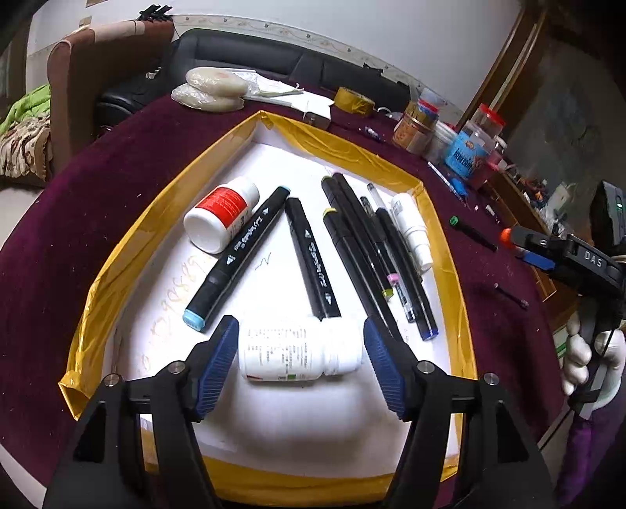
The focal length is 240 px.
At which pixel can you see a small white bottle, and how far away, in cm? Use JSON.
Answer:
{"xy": [411, 229], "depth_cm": 22.6}

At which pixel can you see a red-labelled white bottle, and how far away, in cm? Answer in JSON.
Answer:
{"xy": [221, 213], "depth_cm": 13.8}

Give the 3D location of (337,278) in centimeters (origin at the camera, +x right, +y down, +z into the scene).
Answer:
(2.7, 1.6, 17.9)

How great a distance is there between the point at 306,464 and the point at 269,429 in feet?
0.098

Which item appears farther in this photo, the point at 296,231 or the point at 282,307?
the point at 296,231

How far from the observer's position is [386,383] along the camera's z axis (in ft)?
0.262

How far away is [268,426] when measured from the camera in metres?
0.103

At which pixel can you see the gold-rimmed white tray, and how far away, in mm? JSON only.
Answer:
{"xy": [352, 157], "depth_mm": 271}

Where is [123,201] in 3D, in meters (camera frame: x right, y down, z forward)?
(-0.144, -0.046, 0.153)

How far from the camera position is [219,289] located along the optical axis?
0.131 meters

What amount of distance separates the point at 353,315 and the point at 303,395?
6.7 centimetres

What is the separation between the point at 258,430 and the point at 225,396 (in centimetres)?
2.5

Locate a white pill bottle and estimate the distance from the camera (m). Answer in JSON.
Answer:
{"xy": [299, 352], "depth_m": 0.102}

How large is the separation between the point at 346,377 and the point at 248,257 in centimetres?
10.2

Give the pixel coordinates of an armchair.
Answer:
[98, 78]

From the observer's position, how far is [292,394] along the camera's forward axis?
118 mm

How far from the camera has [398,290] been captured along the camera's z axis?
0.632 ft

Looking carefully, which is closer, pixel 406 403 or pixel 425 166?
pixel 406 403

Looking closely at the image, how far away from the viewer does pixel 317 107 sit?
37.4 centimetres

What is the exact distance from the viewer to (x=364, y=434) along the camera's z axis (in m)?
0.113

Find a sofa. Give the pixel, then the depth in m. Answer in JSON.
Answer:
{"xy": [274, 67], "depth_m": 1.091}

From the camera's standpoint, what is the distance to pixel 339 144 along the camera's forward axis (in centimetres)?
26.4

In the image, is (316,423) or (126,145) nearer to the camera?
(316,423)
